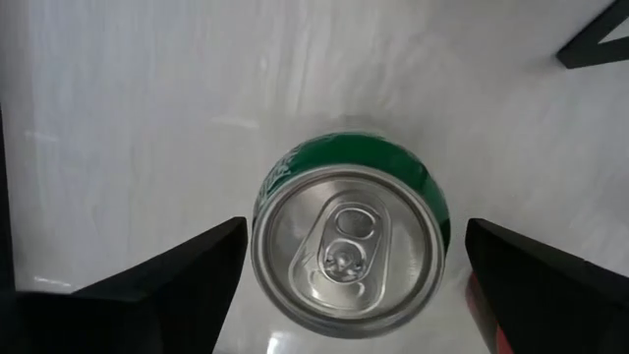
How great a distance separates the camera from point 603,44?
0.148 metres

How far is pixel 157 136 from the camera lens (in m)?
0.222

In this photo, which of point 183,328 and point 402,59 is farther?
point 402,59

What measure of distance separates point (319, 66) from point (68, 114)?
186mm

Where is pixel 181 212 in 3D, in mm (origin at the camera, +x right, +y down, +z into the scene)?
(-101, 24, 235)

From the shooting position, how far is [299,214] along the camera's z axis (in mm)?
98

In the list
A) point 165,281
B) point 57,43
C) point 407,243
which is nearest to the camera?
point 165,281

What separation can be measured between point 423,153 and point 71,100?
0.811ft

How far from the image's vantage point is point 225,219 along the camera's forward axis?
23.1cm

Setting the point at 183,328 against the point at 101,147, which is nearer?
the point at 183,328

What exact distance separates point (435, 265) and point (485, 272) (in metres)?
0.014

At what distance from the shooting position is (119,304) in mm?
54

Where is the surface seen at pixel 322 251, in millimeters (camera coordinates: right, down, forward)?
(2, 22, 98)

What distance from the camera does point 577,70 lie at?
179mm

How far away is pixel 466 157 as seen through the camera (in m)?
0.198

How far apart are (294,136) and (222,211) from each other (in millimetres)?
77

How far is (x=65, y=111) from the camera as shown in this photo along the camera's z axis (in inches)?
8.94
